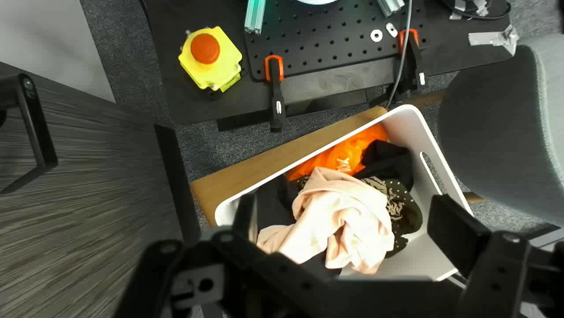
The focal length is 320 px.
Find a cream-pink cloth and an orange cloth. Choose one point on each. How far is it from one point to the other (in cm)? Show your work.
Cream-pink cloth: at (343, 223), depth ~ 53.7 cm
Orange cloth: at (339, 158), depth ~ 62.0 cm
Offset in the image plane ~ 10.9 cm
Depth offset = 62.0 - 53.7 = 8.3 cm
Total distance = sqrt(offset in the image plane**2 + depth offset**2) = sqrt(10.9**2 + 8.3**2) = 13.7 cm
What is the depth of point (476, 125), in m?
0.87
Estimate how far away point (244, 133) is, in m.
1.31
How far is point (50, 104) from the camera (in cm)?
53.0
